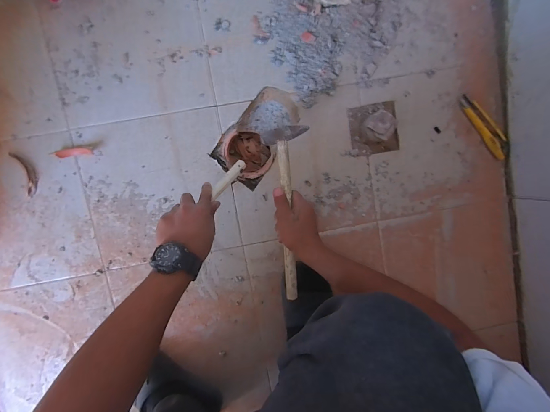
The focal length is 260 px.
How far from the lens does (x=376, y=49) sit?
1.834ft

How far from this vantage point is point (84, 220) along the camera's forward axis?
1.841 ft

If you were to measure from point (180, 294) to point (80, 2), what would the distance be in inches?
23.39

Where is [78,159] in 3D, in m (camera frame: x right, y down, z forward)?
(-0.407, -0.097, 0.544)

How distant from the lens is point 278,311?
598mm

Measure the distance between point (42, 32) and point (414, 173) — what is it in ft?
2.696

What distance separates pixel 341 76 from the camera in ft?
1.822

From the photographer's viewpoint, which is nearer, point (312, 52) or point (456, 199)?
point (312, 52)

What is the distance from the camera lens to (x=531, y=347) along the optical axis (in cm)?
65.9

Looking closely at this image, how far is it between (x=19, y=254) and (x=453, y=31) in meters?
1.053

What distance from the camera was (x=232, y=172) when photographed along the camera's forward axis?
0.520 m

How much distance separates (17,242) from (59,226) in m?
0.094

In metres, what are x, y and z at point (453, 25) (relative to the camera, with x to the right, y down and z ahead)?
(0.381, -0.388, 0.564)

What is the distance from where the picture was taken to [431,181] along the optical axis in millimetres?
589

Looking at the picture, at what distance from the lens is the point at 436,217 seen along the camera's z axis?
1.950ft

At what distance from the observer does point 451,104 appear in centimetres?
57.7

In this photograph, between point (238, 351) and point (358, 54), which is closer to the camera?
point (358, 54)

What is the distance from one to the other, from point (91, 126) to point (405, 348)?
0.642 meters

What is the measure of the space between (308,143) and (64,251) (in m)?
0.573

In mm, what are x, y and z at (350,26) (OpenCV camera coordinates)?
(156, -374, 548)
